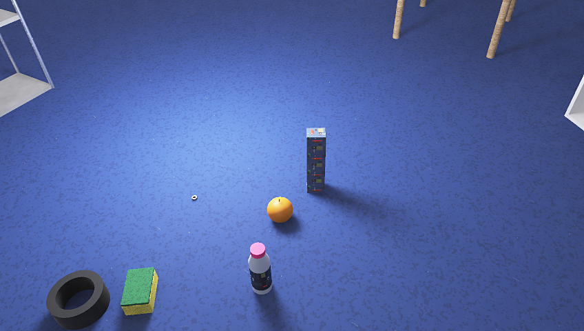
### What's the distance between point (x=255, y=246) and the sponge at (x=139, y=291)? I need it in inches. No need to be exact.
10

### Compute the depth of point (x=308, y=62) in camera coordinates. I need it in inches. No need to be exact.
66

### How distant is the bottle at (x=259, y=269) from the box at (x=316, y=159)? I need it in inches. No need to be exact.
13

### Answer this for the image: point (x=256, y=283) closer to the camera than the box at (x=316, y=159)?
Yes

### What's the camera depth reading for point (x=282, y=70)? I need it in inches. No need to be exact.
64

